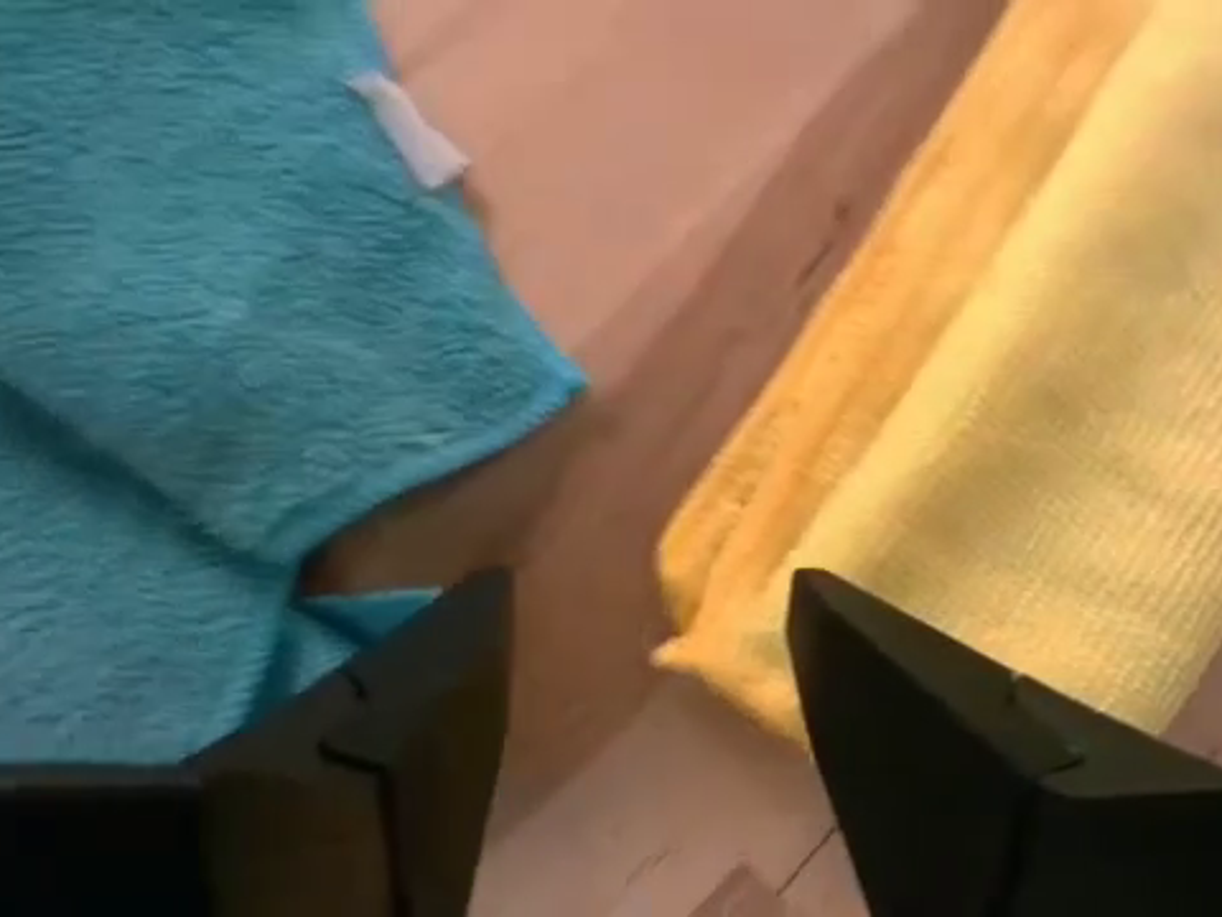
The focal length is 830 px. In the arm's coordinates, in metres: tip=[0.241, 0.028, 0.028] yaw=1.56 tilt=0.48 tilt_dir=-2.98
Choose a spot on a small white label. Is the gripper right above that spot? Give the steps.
Small white label: at (403, 128)
Going straight down, the gripper lands at: (667, 600)
Offset right in the picture ~ -0.050 m
Offset up in the picture ~ 0.090 m
Picture right, in the arm's axes = (cos(yaw), sin(yaw)) = (cos(1.56), sin(1.56)) = (0.011, 1.000)
Picture up, in the arm's axes = (-sin(yaw), cos(yaw)) = (-1.000, 0.011)
Move = offset right * picture right + offset up * picture up = -0.050 * (0.011, 1.000) + 0.090 * (-1.000, 0.011) = (-0.091, -0.049) m
Goal = tip + move = (0.241, 0.028) + (-0.091, -0.049) = (0.150, -0.021) m
Length of the move = sqrt((-0.091)**2 + (-0.049)**2) = 0.103 m
Lined up (within 0.02 m)? 0.103 >= 0.02, so no
